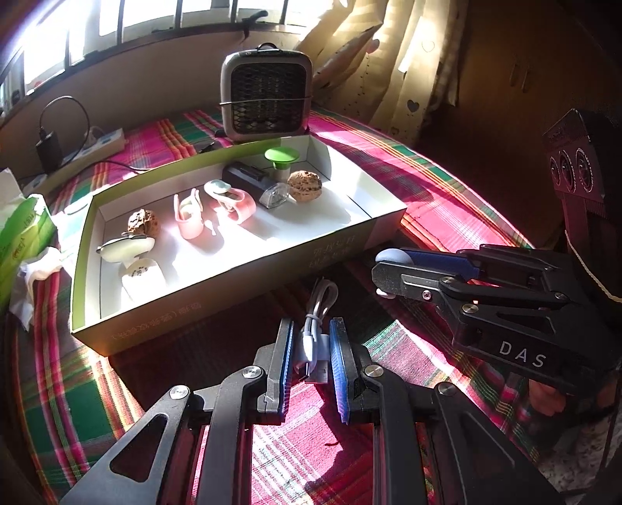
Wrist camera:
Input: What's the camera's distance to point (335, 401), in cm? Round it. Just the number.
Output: 11
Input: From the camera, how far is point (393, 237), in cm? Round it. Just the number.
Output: 20
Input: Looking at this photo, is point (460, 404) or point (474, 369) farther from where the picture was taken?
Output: point (474, 369)
